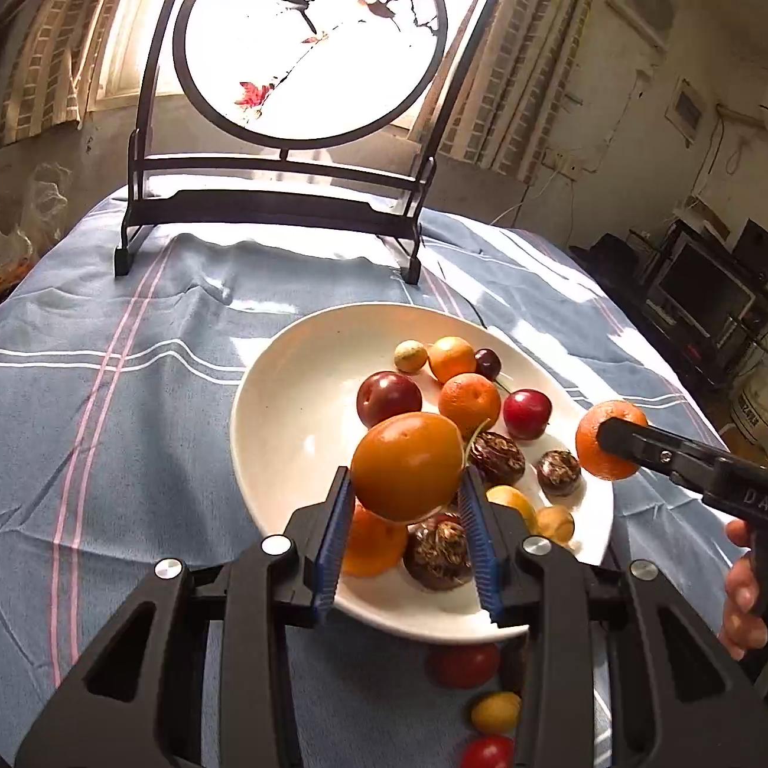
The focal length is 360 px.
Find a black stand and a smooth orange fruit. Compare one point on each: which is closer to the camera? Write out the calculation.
Black stand: at (274, 207), depth ≈ 36.7 cm
Smooth orange fruit: at (406, 459), depth ≈ 10.3 cm
Depths: 10.3 < 36.7
Answer: smooth orange fruit
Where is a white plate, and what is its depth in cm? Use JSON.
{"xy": [286, 390], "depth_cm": 22.4}
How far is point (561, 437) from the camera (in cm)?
27.3
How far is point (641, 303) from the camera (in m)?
1.033
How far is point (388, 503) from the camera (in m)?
0.104
